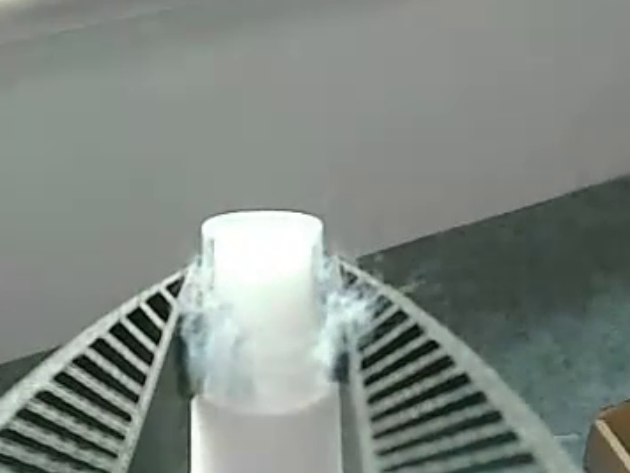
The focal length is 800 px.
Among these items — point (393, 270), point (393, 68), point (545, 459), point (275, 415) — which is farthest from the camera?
point (393, 270)

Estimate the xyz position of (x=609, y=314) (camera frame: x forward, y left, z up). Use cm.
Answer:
(57.4, -20.0, -5.2)

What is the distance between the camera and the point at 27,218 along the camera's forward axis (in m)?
0.484

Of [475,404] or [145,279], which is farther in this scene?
[145,279]

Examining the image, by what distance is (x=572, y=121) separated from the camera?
2.034 ft

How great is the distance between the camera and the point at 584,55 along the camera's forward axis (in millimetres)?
582

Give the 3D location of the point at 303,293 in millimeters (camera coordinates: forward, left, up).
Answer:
(121, 2, -8)

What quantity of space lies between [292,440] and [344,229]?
48.1 centimetres

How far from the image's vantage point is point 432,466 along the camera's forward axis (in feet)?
0.304

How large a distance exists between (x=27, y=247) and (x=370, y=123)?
241 millimetres

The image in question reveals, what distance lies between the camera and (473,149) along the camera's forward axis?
59.8 centimetres

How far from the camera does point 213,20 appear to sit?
1.470 feet

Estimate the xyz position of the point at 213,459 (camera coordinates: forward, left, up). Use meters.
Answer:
(0.127, 0.016, -0.035)

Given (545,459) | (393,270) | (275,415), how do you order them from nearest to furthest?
(545,459), (275,415), (393,270)

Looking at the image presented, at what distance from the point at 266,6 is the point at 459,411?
39.1 centimetres

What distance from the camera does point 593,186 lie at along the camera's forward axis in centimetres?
67.7

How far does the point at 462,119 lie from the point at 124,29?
0.257 m

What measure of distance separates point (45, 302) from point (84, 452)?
1.529 ft

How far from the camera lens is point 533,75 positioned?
1.883ft

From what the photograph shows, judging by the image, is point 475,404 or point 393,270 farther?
point 393,270

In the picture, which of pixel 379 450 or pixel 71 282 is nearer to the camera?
pixel 379 450

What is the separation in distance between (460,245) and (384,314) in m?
0.515

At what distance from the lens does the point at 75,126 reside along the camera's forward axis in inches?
17.97
